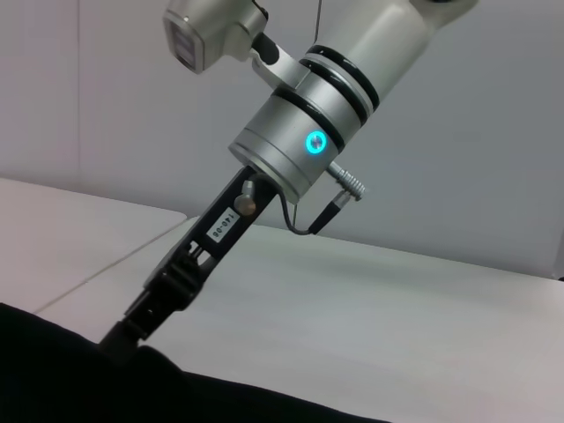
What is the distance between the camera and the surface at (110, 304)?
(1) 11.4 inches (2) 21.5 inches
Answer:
(2)
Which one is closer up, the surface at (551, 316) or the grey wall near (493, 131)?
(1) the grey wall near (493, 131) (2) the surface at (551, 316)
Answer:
(2)
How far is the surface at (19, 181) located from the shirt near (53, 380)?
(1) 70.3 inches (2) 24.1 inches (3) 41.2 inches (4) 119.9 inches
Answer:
(2)
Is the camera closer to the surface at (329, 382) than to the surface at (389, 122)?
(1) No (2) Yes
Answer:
(2)
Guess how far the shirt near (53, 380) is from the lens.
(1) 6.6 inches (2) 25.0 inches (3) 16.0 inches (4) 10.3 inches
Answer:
(3)
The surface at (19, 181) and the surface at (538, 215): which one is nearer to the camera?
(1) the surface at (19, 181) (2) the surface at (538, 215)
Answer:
(2)
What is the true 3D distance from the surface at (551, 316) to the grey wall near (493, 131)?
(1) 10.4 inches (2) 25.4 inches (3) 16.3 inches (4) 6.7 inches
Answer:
(1)
